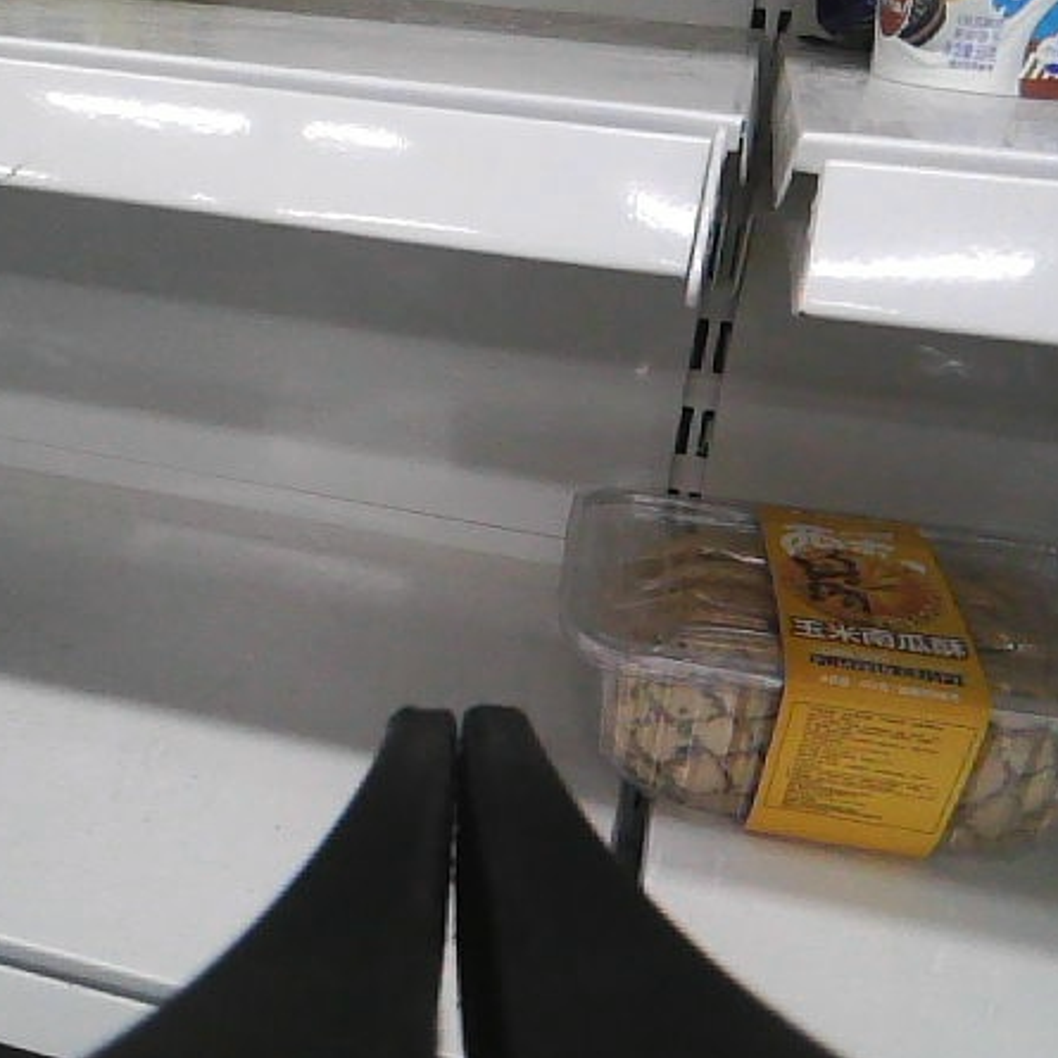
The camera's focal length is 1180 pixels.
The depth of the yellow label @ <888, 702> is 43.4 centimetres.
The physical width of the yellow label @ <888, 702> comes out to 7.3 centimetres.
